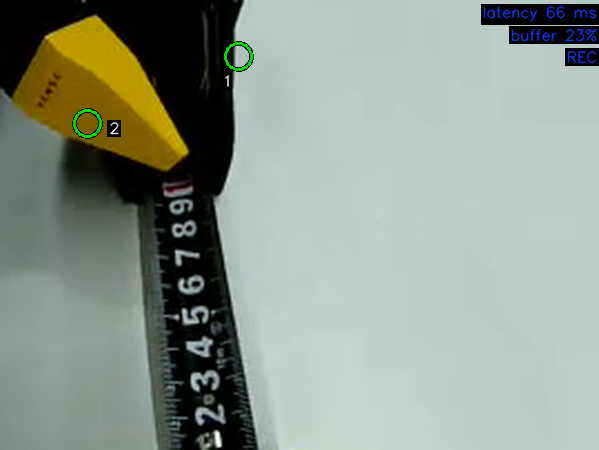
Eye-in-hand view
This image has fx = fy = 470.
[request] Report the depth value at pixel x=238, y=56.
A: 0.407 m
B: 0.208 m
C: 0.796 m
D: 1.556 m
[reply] B
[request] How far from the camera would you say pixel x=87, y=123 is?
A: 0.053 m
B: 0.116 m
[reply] B
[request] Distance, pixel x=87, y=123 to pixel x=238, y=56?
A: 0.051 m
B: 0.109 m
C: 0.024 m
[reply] B
